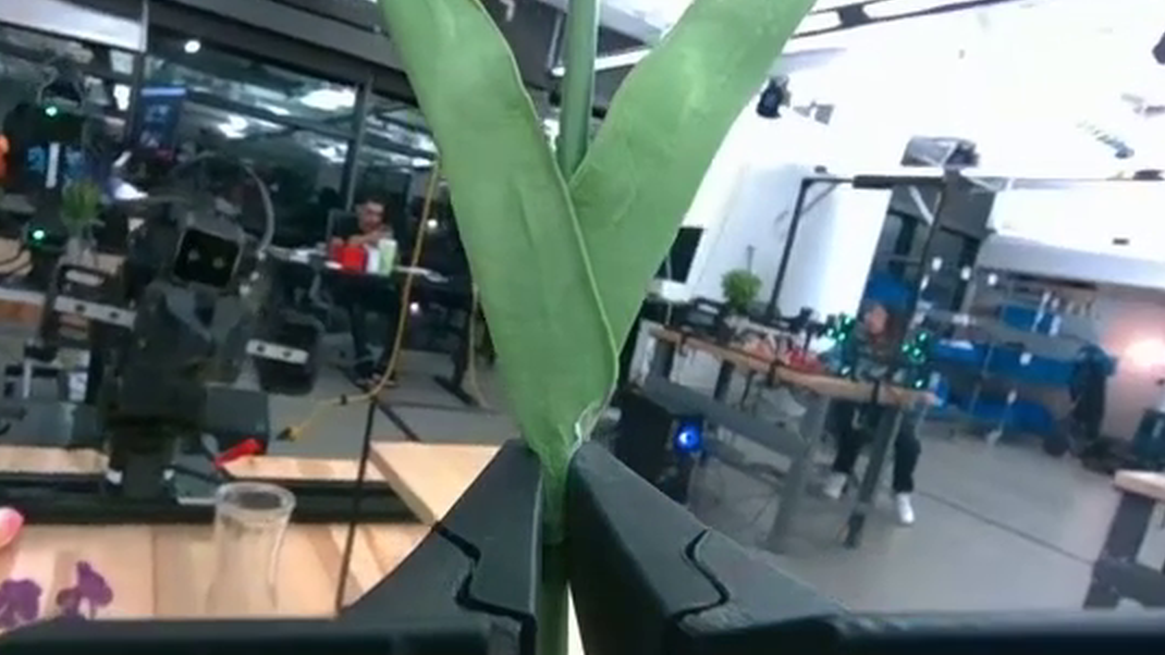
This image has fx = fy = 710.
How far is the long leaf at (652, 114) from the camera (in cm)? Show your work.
Physical size ≈ 1.7 cm
Edge pixels: (616, 93), (714, 150)
Size in the image = √((714 - 616)² + (150 - 93)²) = 113 px
Distance = focal length · physical size / size in the image = 710 · 1.7 / 113 = 10.7 cm
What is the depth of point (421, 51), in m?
0.10
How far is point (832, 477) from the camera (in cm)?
351.3
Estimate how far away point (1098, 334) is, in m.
4.41
